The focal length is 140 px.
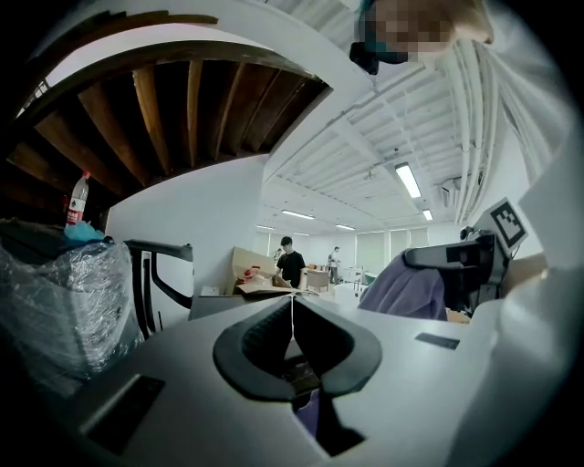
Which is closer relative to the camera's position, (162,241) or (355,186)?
(162,241)

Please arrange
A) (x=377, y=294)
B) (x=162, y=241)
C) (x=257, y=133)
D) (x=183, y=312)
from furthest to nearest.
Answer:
(x=257, y=133) → (x=162, y=241) → (x=183, y=312) → (x=377, y=294)

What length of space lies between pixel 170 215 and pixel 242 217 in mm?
824

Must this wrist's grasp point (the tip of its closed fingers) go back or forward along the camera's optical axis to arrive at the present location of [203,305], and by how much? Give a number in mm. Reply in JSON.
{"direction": "forward", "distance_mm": 423}

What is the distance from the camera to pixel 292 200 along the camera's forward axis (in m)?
3.696

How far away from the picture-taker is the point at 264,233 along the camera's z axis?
203.32 inches

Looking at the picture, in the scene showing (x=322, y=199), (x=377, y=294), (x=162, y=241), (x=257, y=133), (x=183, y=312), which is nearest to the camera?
(x=377, y=294)

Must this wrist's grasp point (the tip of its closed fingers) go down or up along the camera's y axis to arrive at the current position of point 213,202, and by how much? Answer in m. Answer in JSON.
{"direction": "up", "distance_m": 0.377}

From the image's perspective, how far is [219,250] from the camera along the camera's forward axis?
1.481 m

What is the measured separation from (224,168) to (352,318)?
1.869 meters

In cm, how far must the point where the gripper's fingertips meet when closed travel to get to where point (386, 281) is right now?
14.5

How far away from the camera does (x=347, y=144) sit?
1629 millimetres

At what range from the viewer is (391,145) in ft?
4.738

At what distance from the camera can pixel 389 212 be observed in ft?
12.291

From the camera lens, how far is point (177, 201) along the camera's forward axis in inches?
48.25

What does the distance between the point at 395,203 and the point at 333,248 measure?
3147 mm

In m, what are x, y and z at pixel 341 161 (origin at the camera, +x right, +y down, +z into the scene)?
(0.844, -1.123, 2.020)

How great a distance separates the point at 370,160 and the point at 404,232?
4.698 metres

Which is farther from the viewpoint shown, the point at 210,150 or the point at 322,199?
the point at 322,199

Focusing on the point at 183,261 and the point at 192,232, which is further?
the point at 192,232

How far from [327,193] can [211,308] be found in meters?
3.296

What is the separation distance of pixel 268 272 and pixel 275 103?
1752mm

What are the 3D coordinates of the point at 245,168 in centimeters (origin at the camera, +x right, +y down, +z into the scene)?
(-58.9, -83.0, 168.3)

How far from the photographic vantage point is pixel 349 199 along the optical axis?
3420 mm

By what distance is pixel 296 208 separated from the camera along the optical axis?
165.33 inches

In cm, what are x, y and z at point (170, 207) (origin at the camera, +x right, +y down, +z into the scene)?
(-126.3, -24.9, 118.1)

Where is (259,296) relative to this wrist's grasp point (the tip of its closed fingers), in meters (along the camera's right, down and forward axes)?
(-0.186, 0.338, 0.651)
